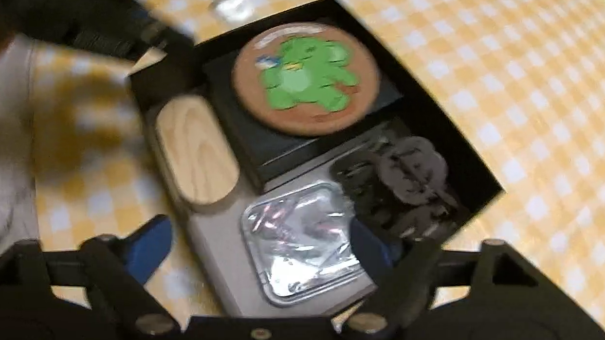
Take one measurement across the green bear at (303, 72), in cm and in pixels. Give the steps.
Physical size: about 6.4 cm
Opposite edges: (262, 71), (355, 75)
Size in pixels = sqrt((355 - 262)^2 + (75 - 71)^2) = 93 px
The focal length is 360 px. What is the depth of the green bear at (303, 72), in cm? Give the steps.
Distance = focal length * physical size / size in pixels = 360 * 6.4 / 93 = 24.8 cm
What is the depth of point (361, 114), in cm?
22.7
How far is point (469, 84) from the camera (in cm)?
29.5
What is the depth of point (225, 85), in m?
0.251
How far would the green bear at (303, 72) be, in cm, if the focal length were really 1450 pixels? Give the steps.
Distance = focal length * physical size / size in pixels = 1450 * 6.4 / 93 = 99.8 cm
